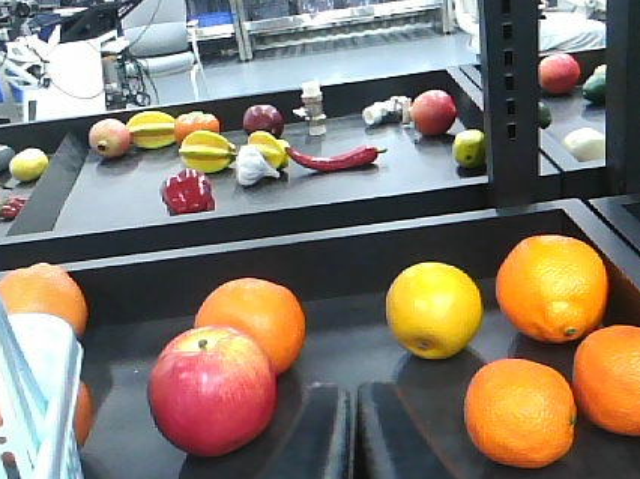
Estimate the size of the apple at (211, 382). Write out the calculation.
Actual size ≈ 9.7 cm
Endpoints: (211, 326), (211, 455)
Size in pixels = 455 - 326 = 129 px
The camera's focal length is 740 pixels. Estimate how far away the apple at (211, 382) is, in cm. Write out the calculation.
Depth = focal length · actual size / size in pixels = 740 · 9.7 / 129 = 55.6 cm
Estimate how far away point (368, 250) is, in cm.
77.9
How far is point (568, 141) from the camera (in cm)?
95.3
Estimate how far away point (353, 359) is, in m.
0.673
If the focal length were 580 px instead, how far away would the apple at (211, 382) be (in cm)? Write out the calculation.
Depth = focal length · actual size / size in pixels = 580 · 9.7 / 129 = 43.6 cm
